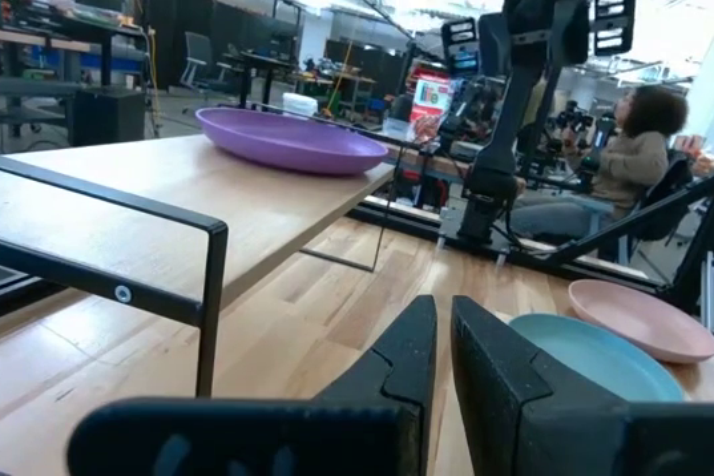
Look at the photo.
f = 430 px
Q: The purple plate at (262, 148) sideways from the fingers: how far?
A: It comes to 14.0 centimeters left.
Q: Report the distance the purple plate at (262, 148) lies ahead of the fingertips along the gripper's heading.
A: 28.6 centimeters along the approach axis.
